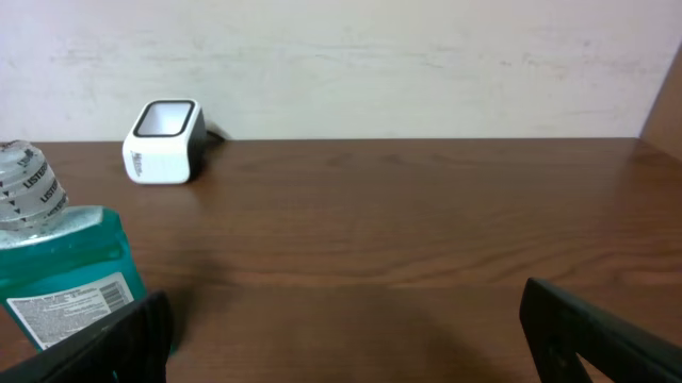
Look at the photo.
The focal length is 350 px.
Measured from the fingertips, the teal mouthwash bottle at x=69, y=277 is 173 mm away.
